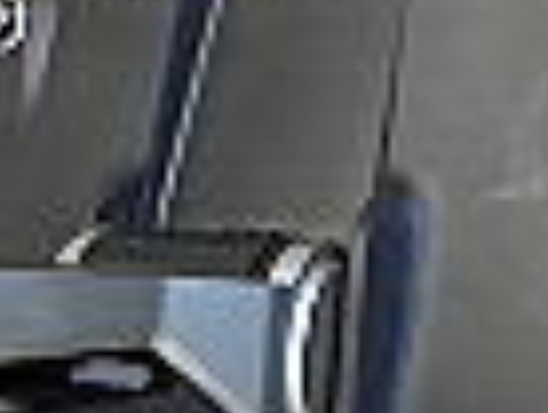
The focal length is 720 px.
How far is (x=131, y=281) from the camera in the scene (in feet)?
0.956

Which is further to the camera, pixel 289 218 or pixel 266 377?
pixel 289 218

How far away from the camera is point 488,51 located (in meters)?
0.447

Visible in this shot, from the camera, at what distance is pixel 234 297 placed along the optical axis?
0.343 meters

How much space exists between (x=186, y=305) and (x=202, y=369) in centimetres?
3.3

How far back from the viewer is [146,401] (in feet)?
1.040

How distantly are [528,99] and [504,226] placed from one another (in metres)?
0.080

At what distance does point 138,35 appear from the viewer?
0.592 meters

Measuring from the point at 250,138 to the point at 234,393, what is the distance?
0.254m

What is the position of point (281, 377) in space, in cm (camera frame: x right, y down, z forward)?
(0.4, 8.9, 36.7)

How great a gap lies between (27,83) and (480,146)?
395 millimetres

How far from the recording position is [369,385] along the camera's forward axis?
404 millimetres

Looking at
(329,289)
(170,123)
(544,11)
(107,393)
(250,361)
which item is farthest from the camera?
(170,123)

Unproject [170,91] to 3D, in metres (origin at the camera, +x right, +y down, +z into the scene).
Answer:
(-0.080, -0.089, 0.573)

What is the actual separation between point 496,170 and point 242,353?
0.193 m

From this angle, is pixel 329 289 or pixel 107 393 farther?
pixel 329 289

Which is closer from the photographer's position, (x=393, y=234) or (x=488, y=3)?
(x=393, y=234)

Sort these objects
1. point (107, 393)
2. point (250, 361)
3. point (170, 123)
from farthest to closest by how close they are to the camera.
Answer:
1. point (170, 123)
2. point (250, 361)
3. point (107, 393)

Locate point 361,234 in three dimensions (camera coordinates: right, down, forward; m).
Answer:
(0.050, 0.016, 0.408)

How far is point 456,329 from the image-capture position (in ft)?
1.346

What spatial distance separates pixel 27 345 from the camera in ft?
0.791

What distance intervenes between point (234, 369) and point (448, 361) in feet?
0.450

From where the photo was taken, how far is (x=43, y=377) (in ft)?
1.097
